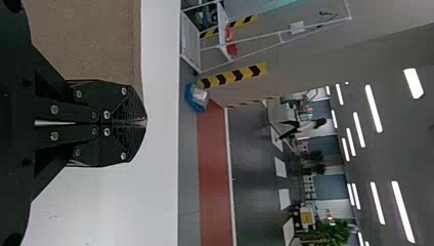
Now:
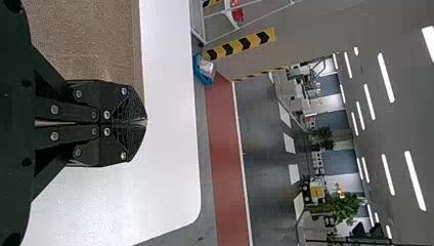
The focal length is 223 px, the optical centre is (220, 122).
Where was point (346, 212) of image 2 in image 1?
[336, 240]
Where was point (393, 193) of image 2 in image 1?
[383, 222]
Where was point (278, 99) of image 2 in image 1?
[271, 124]
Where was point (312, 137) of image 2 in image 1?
[304, 161]
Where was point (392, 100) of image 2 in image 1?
[380, 130]
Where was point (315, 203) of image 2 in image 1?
[305, 229]
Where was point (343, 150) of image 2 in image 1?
[334, 174]
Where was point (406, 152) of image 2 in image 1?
[394, 181]
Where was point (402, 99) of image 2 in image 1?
[390, 130]
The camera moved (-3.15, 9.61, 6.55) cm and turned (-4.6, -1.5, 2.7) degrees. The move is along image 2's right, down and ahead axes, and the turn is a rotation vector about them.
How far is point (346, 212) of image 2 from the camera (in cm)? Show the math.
Match in image 1: (336, 240)
Lens distortion: small
With the camera's turn undone = (336, 240) rotated by (4.6, 1.5, -2.7) degrees = (344, 214)
Shift in x = 344 − 346 = -2 px, too small to triangulate
Depth ≈ 747.8 cm
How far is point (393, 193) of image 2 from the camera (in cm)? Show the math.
Match in image 1: (383, 222)
Lens distortion: small
With the camera's turn undone = (383, 222) rotated by (4.6, 1.5, -2.7) degrees = (391, 195)
Shift in x = 391 − 393 = -2 px, too small to triangulate
Depth ≈ 673.7 cm
